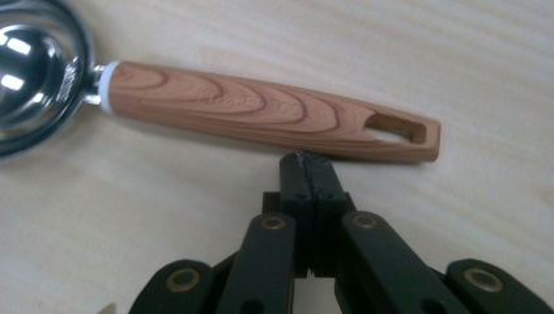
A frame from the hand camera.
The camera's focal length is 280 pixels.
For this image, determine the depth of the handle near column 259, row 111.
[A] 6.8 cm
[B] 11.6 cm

[B]

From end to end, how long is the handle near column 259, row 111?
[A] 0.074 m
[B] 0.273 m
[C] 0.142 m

[C]

